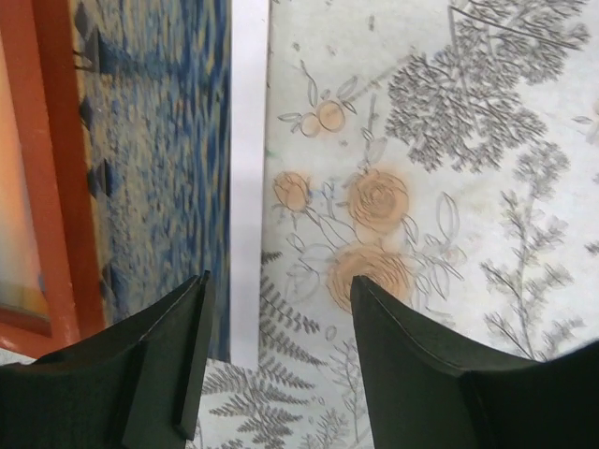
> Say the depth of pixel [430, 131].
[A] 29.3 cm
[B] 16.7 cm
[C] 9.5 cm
B
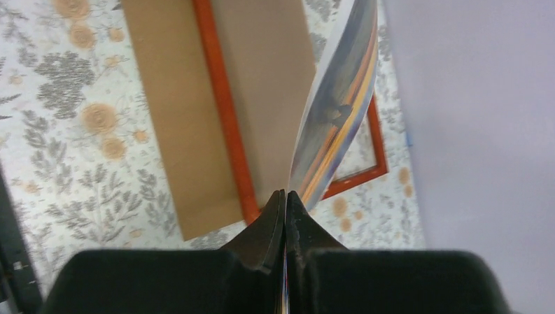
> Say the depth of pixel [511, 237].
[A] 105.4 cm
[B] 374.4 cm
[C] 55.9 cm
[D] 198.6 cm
C
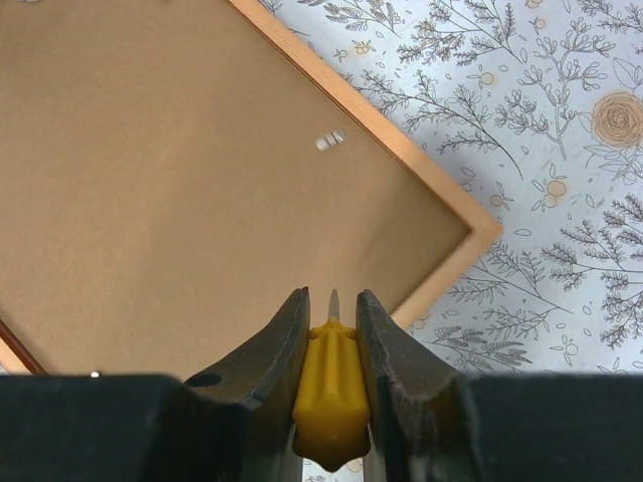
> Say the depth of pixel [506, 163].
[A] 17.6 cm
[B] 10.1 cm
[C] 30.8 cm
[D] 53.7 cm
C
